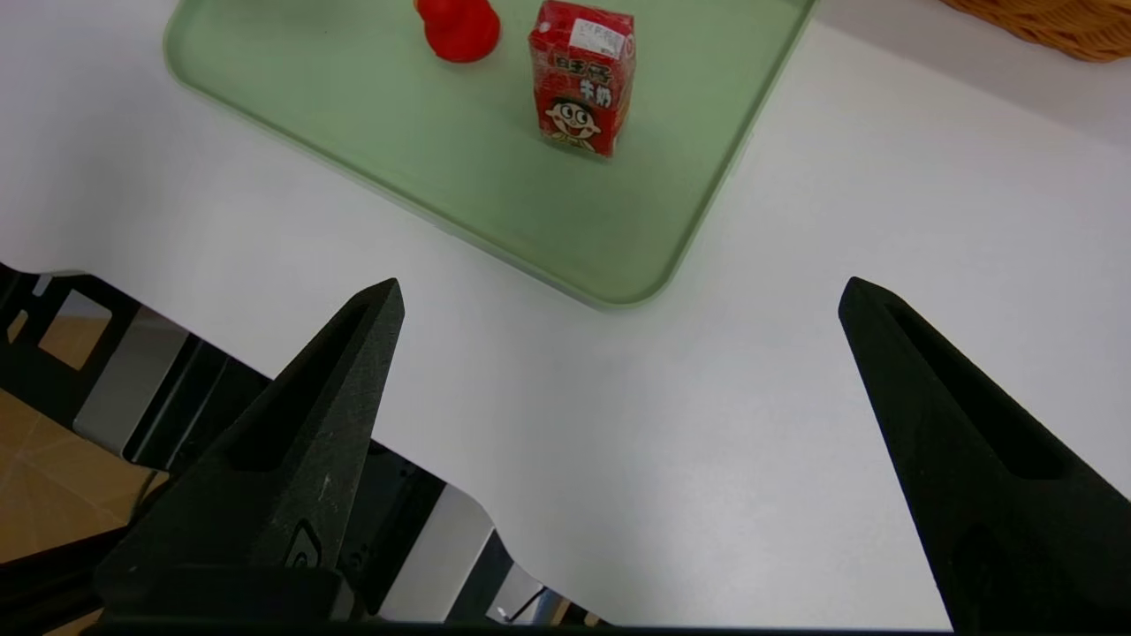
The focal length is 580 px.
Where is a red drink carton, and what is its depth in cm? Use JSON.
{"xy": [583, 38], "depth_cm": 27.3}
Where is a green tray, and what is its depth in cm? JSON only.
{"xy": [323, 67], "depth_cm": 38.4}
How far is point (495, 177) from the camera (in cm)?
36.8
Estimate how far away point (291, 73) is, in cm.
38.6
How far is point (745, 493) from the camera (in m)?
0.343
